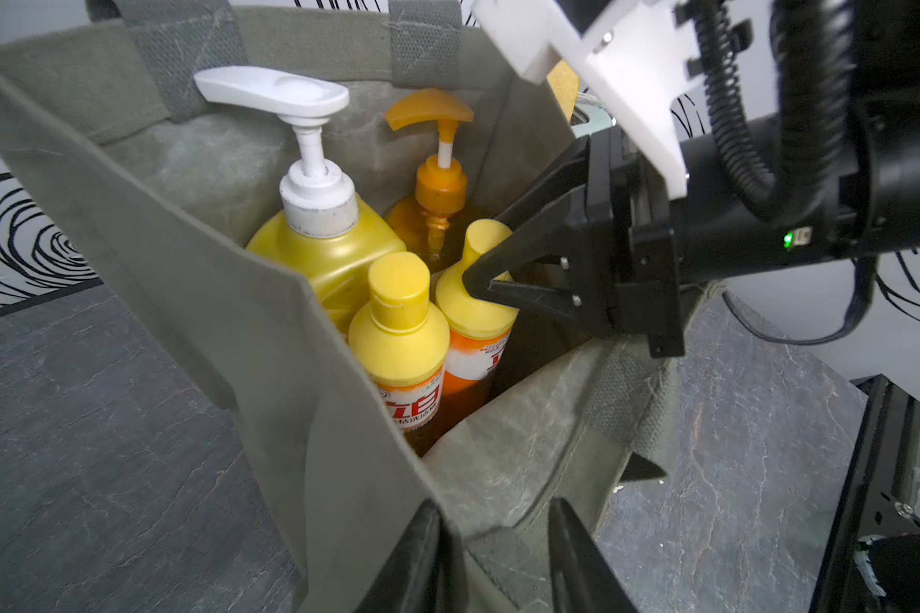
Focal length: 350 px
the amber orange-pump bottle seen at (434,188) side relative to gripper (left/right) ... Left.
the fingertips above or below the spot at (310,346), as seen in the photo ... Below.
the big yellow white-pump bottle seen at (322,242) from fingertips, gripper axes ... Left: 89 mm, up: 37 mm, forward: 115 mm.
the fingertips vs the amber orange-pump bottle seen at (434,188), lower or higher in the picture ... Lower.
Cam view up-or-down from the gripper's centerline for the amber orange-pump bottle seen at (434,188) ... Up.
